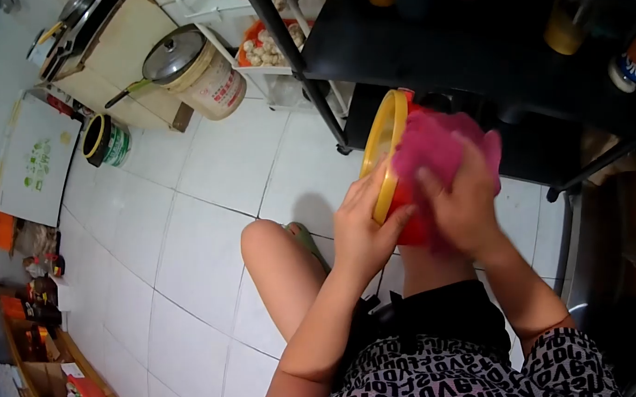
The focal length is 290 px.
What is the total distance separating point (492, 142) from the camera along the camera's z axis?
0.311 m

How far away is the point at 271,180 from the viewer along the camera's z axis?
1095mm

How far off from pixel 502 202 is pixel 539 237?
18.7 cm

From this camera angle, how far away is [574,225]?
2.014 ft

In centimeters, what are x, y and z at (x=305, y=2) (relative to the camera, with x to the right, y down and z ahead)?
(-6.6, -65.0, 79.8)

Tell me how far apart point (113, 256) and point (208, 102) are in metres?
1.072

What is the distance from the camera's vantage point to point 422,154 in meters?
0.258

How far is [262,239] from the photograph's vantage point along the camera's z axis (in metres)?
0.546

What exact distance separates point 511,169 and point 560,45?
51.6cm

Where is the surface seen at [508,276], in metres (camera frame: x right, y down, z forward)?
(0.212, 0.096, 0.266)

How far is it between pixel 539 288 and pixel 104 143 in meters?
1.775

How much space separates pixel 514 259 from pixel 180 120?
1412 millimetres

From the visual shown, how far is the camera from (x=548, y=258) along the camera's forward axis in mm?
726

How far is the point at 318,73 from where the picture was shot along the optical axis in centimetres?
57.8

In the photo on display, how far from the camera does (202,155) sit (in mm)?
1244

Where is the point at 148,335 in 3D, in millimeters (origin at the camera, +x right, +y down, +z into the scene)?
(-865, 694, 1127)

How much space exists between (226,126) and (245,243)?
0.850 meters

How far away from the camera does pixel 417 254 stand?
0.451 m
